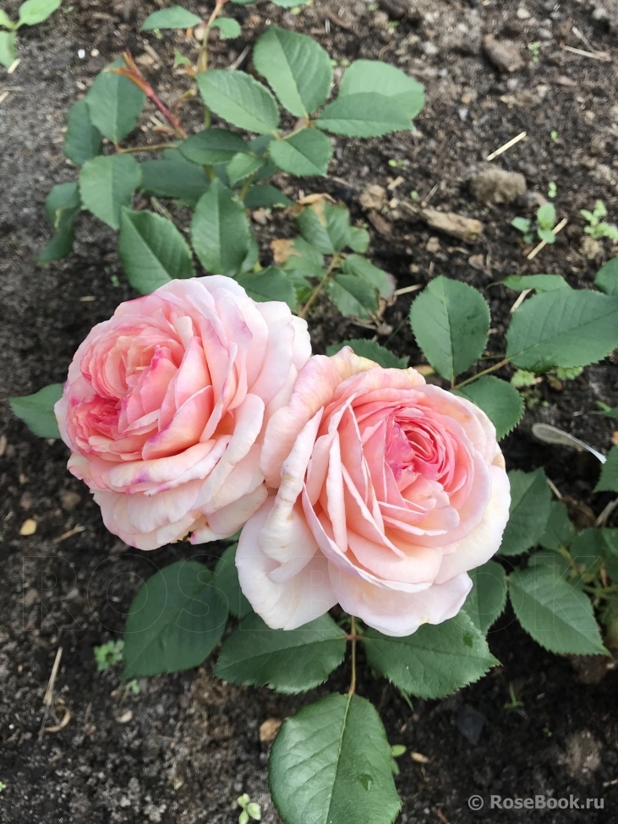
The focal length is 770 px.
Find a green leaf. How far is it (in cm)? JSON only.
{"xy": [430, 657], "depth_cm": 32.9}
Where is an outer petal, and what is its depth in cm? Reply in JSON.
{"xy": [290, 591], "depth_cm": 27.0}
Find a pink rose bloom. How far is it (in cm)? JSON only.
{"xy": [373, 500], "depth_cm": 25.1}
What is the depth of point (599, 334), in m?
0.35
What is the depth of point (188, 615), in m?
0.37
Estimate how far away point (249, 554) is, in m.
0.26
